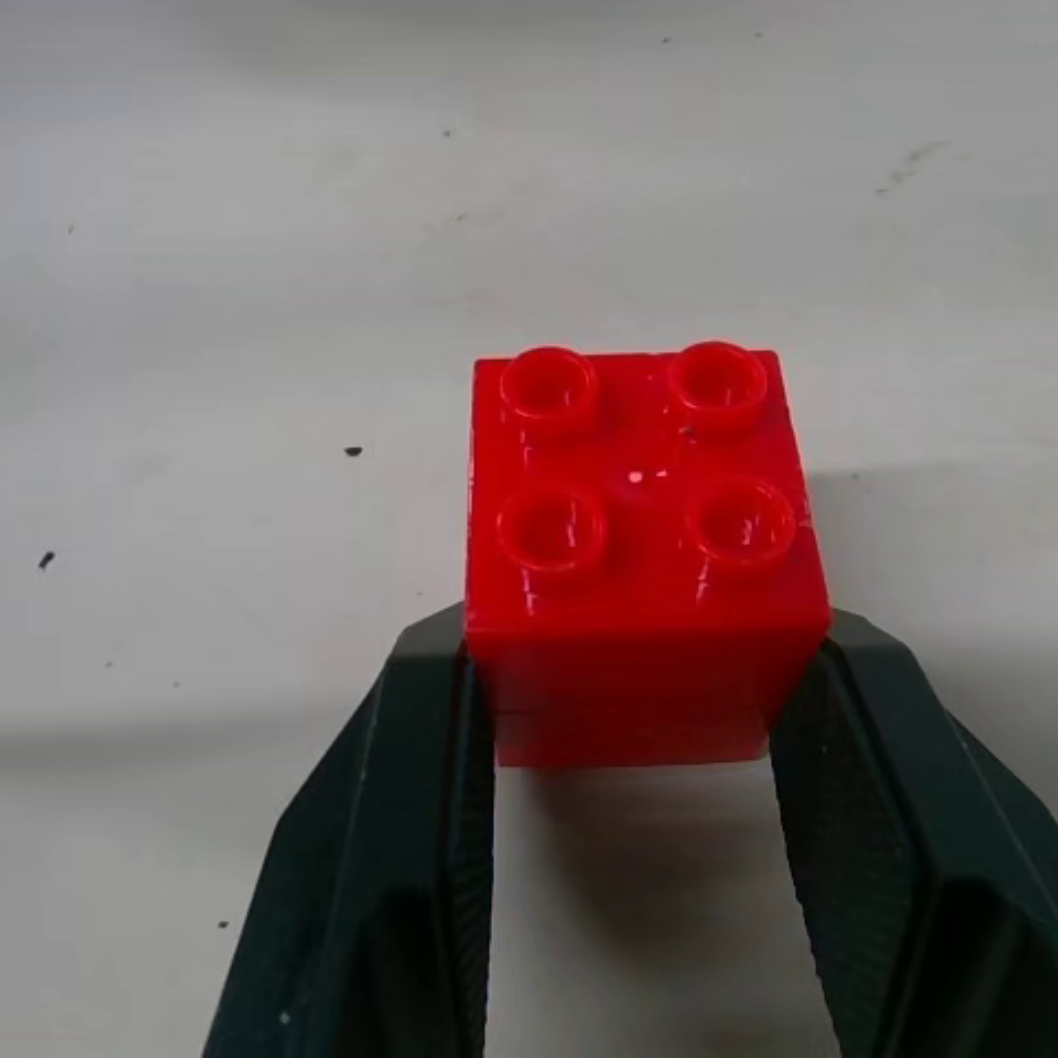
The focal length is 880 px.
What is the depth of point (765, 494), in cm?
7.5
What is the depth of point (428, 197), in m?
0.15
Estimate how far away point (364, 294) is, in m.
0.14
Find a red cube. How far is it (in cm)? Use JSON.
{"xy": [651, 605], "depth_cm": 7.4}
